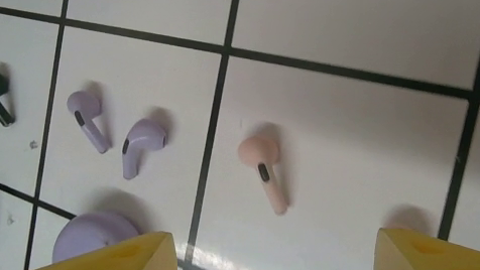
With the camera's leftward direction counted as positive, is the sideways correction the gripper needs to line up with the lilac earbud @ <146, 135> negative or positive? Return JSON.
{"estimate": "positive"}
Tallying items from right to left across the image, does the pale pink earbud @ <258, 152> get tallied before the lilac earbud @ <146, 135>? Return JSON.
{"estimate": "yes"}
